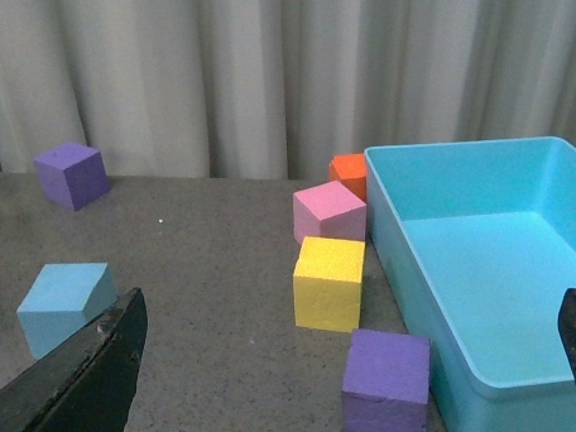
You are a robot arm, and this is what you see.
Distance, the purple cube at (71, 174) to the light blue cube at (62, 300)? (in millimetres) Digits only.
258
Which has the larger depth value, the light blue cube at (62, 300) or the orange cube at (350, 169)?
orange cube
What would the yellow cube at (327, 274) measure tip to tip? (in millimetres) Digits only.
82
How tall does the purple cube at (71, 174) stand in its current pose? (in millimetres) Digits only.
63
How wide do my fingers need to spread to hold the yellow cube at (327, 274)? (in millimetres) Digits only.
58
